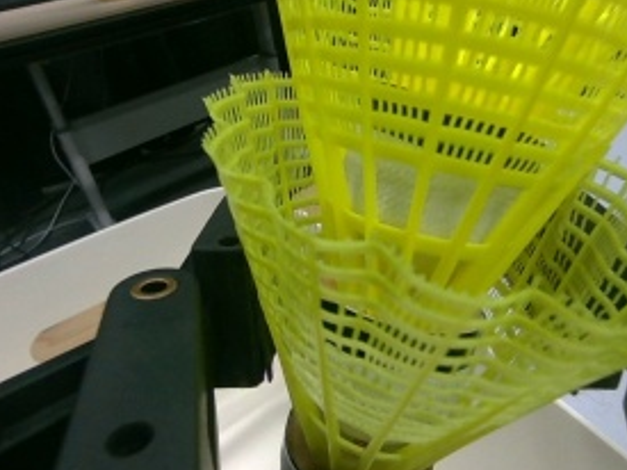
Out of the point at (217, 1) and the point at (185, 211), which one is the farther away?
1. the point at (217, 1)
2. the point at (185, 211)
1.
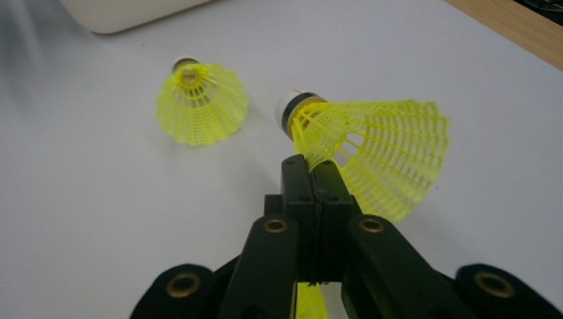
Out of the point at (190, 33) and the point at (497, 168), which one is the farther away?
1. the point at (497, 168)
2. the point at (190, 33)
2.
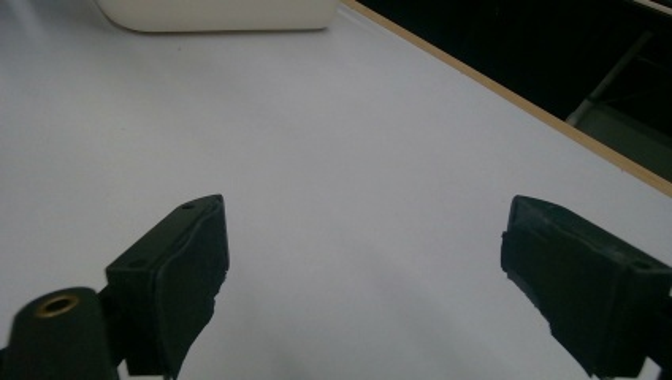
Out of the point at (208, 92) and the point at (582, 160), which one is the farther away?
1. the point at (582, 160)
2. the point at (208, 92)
1.
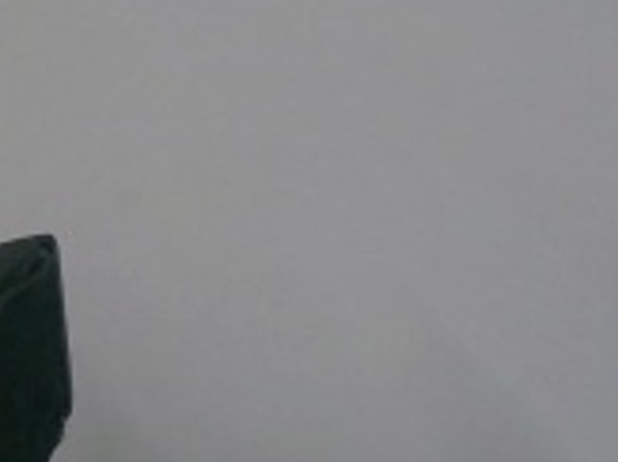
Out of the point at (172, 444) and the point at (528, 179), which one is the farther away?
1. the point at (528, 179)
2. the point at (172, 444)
1.
